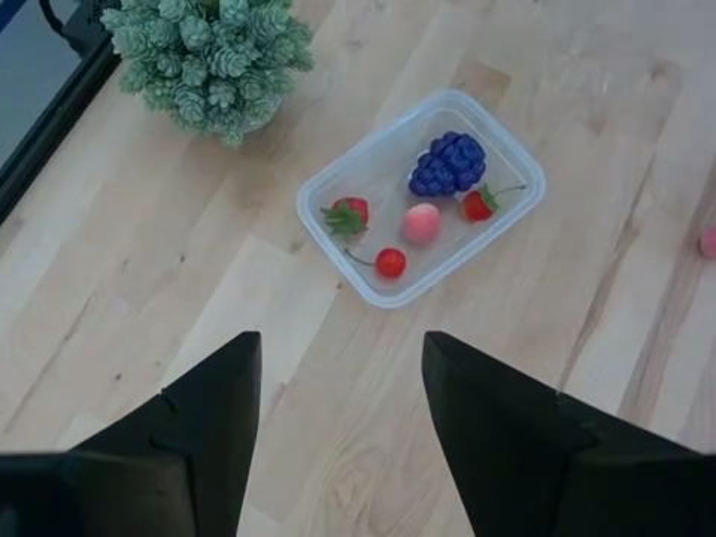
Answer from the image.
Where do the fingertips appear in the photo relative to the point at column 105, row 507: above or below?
above
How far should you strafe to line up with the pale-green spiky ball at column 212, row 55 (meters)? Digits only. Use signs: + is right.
-0.074
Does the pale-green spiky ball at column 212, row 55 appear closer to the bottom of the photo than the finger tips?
no
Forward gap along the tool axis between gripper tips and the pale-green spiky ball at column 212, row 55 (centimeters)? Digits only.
27.0
